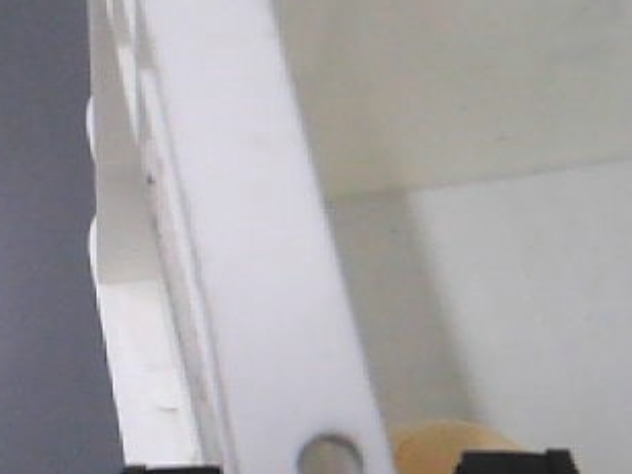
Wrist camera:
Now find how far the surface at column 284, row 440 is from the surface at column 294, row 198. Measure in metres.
roughly 0.025 metres
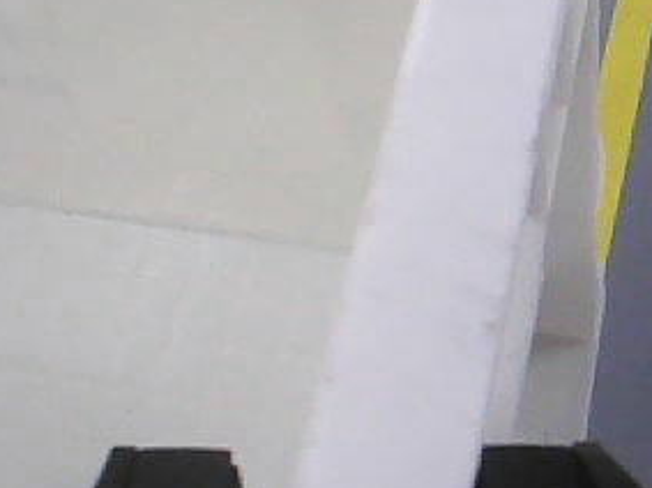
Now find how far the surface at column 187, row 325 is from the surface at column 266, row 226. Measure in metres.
roughly 0.042 metres
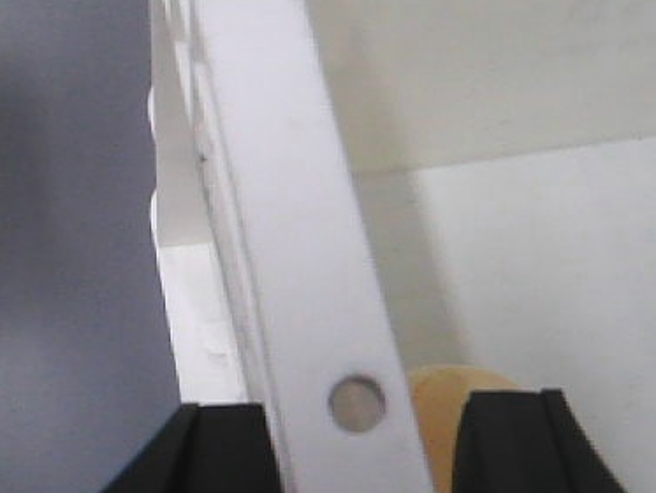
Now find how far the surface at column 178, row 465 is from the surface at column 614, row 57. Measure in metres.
roughly 0.272 metres
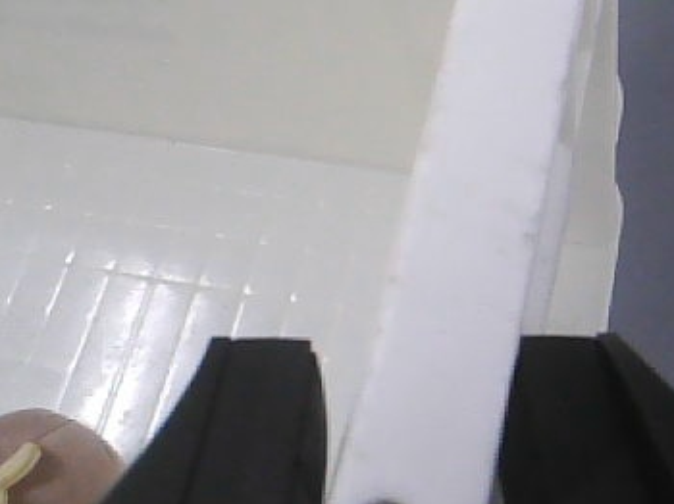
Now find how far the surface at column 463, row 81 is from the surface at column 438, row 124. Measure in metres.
roughly 0.006 metres
